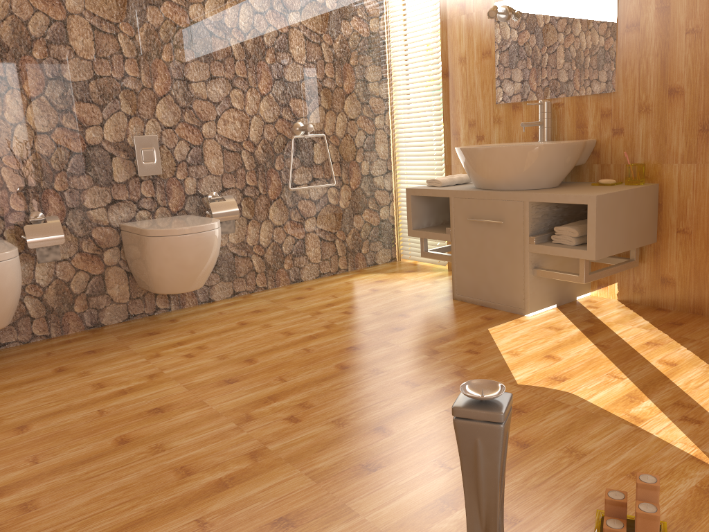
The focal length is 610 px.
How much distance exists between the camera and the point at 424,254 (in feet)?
11.0

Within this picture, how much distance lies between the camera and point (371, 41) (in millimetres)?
3869

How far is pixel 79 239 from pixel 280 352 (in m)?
1.20

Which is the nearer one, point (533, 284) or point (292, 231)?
point (533, 284)

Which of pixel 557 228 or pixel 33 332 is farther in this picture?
pixel 33 332

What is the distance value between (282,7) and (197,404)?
7.78 ft

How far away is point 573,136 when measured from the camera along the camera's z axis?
304 centimetres

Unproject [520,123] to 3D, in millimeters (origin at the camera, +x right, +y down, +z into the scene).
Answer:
(884, -759, 3274)

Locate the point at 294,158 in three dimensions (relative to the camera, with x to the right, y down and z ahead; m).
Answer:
(-0.35, -0.63, 3.64)

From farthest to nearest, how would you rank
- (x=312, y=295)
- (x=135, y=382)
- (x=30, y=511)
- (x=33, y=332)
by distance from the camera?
1. (x=312, y=295)
2. (x=33, y=332)
3. (x=135, y=382)
4. (x=30, y=511)

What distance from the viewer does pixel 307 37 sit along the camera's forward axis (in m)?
3.59

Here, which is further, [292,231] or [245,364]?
[292,231]

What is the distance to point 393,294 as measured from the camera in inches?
133

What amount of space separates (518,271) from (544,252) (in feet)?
0.58

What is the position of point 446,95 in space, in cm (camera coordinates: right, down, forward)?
(55, -101, 366)

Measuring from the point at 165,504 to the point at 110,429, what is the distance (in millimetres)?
533

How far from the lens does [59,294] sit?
9.67 ft

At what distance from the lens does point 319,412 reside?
1978mm

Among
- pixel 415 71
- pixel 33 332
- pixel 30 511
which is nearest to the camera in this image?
pixel 30 511

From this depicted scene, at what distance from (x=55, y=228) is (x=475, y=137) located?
2.26 meters

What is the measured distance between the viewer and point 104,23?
9.56 feet

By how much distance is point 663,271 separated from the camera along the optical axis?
110 inches

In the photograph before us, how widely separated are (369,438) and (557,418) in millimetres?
567
